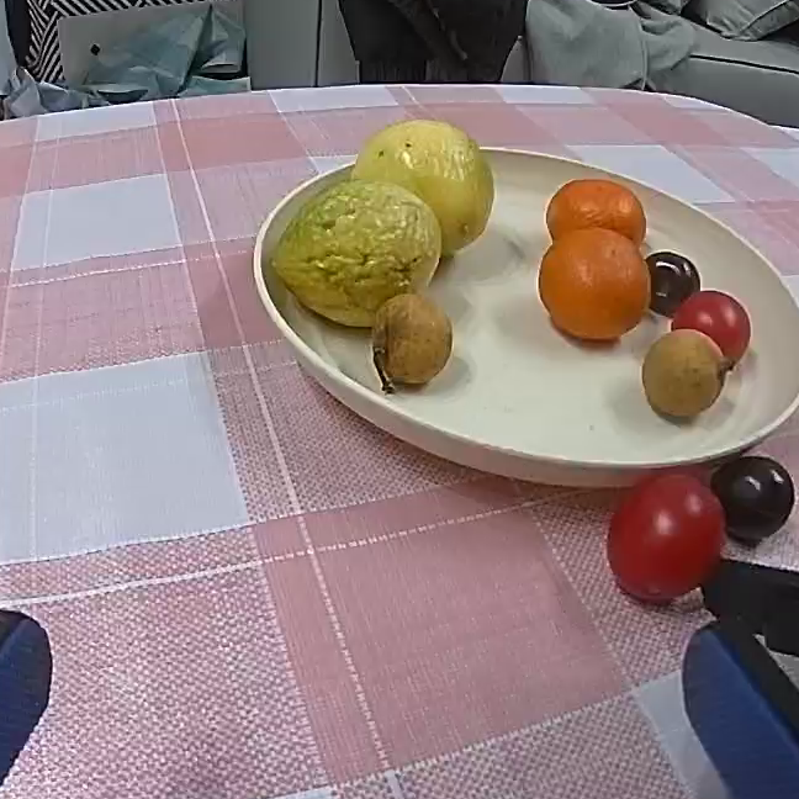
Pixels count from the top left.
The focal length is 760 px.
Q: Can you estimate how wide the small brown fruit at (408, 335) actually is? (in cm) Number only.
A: 2.4
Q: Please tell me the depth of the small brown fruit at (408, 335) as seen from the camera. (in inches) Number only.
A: 8.9
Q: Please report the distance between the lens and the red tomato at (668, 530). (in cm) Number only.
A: 17.4
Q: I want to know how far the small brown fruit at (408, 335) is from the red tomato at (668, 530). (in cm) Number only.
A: 9.5
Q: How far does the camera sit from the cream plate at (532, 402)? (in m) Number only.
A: 0.236
